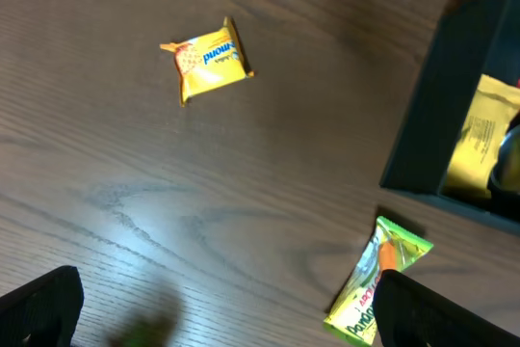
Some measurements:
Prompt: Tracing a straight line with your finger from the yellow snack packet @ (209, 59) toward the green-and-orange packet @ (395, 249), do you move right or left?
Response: right

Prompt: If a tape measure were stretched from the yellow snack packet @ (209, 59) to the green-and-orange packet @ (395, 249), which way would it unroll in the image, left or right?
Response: right

